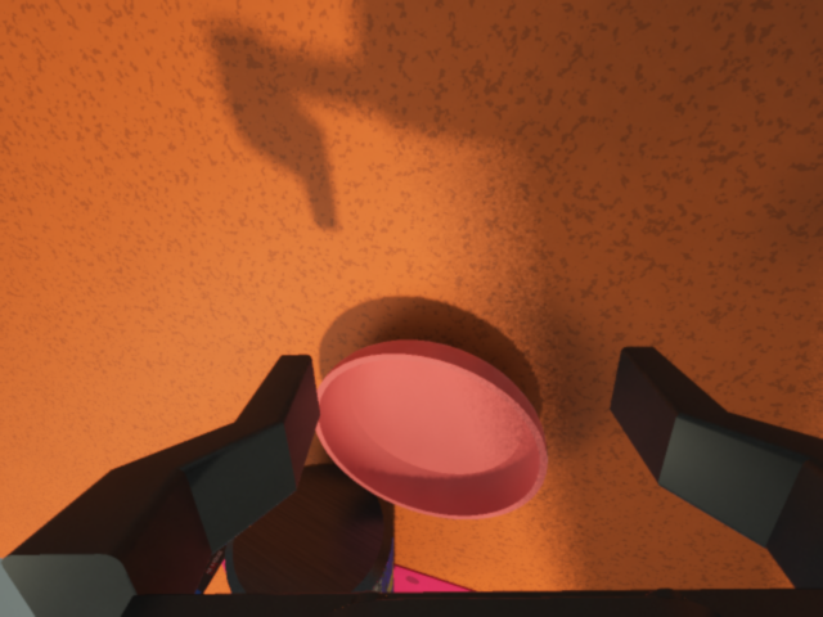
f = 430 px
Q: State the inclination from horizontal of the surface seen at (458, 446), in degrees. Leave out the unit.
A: 0
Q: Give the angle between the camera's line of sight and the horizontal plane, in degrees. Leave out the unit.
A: 52
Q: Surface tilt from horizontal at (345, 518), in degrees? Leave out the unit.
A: 90
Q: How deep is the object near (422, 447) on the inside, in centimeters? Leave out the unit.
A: 1.6
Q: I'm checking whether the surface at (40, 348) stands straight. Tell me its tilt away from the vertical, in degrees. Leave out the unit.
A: 90
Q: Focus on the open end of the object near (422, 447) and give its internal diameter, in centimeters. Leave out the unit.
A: 8.7
